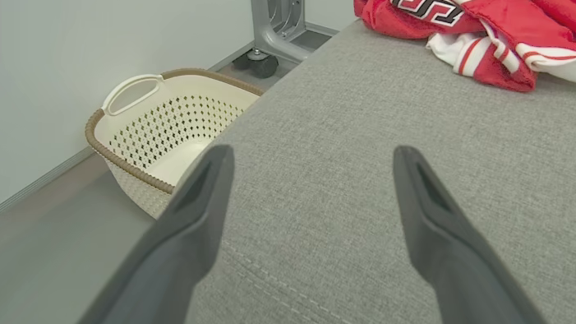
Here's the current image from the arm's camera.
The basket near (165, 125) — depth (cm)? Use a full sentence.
The distance from the camera to the basket near (165, 125) comes out to 71.4 centimeters.
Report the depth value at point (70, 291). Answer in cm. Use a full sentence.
The image puts point (70, 291) at a depth of 56.4 centimeters.
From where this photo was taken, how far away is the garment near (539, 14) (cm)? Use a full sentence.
The distance from the camera to the garment near (539, 14) comes out to 29.3 centimeters.
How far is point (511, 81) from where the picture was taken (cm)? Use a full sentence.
From the look of it, point (511, 81) is 27.2 centimeters from the camera.
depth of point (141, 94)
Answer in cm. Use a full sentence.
Seen from the camera, point (141, 94) lies at a depth of 68.5 centimeters.
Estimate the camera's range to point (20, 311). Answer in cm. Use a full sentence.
From the lens, point (20, 311) is about 54.6 centimeters away.
